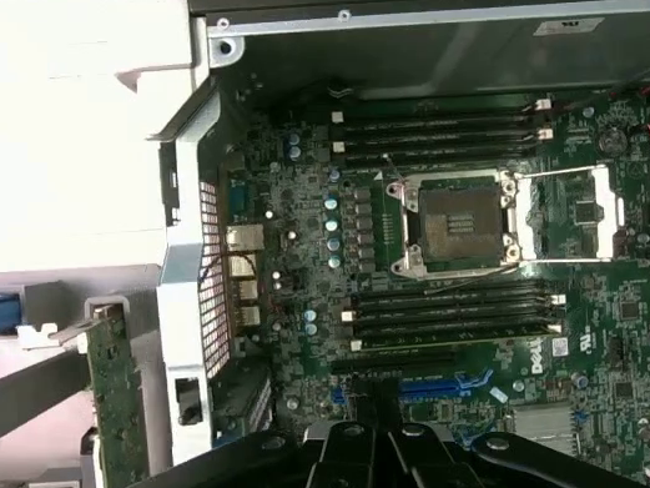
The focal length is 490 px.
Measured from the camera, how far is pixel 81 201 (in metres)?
0.37

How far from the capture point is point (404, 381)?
1.153ft

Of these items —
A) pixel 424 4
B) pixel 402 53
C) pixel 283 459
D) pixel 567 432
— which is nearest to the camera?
pixel 283 459

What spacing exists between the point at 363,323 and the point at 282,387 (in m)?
0.07

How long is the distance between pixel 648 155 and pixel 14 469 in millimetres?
524

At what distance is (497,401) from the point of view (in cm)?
35.0

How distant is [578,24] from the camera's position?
0.24 m

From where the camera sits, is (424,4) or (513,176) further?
(513,176)

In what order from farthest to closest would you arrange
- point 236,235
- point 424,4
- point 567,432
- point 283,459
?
1. point 567,432
2. point 236,235
3. point 424,4
4. point 283,459

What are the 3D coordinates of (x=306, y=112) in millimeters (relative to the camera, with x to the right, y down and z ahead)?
(-13, -93, 349)

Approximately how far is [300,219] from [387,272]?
0.07 metres

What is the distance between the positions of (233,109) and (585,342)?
0.955ft

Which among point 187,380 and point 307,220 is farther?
point 307,220

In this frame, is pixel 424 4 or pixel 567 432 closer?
pixel 424 4

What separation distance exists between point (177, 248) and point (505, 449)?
0.528ft

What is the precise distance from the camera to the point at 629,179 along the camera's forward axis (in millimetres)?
346

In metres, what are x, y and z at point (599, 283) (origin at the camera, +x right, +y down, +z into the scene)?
(0.200, 0.029, 0.347)

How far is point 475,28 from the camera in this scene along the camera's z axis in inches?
9.17

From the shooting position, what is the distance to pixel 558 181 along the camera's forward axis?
0.35 meters

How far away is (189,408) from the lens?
20.4cm

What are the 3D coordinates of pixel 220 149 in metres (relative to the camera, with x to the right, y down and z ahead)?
(-0.057, -0.051, 0.270)

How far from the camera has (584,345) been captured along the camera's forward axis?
0.35 m

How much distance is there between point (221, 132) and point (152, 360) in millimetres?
201
